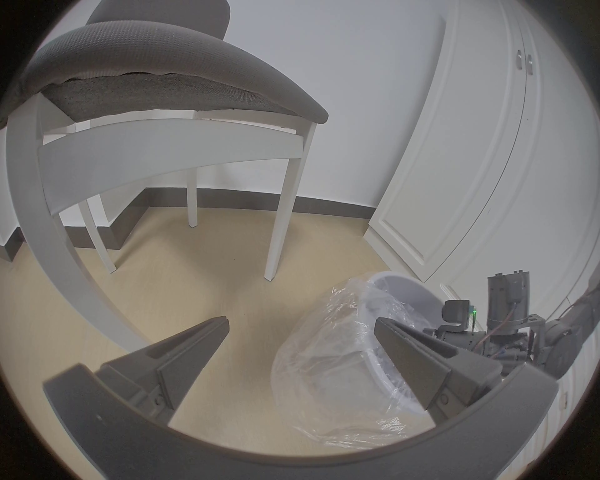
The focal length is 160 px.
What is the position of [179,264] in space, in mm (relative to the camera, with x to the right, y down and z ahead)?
(-361, 71, 415)

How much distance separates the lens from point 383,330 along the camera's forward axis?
84 millimetres

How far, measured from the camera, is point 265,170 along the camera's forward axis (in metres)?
0.669

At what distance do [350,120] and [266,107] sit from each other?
0.582 metres

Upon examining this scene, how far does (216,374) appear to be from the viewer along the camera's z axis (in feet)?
0.798

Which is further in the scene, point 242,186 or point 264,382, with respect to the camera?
point 242,186

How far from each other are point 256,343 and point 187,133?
1.277 feet

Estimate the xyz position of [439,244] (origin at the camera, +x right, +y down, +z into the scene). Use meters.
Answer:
(0.501, 0.013, 0.470)

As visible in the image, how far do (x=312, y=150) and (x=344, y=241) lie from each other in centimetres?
45.1

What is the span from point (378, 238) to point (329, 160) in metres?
0.447

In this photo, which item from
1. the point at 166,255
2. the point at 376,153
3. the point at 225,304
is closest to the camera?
the point at 225,304

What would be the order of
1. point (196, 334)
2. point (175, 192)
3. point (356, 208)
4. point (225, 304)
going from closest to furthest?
1. point (196, 334)
2. point (225, 304)
3. point (175, 192)
4. point (356, 208)

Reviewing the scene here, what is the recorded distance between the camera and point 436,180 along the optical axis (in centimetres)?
46.9

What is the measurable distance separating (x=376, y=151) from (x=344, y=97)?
33.6 centimetres

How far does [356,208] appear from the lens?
0.981 meters

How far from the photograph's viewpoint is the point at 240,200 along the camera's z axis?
2.348 ft

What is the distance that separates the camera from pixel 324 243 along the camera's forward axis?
0.709 m

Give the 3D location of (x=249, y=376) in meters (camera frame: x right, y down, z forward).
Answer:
(-0.103, 0.278, 0.263)

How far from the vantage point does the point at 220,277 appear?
1.418 feet

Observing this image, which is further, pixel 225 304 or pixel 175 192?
pixel 175 192

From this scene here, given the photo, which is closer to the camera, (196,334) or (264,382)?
(196,334)

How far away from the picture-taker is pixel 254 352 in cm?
30.6

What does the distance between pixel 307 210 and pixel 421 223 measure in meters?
0.558
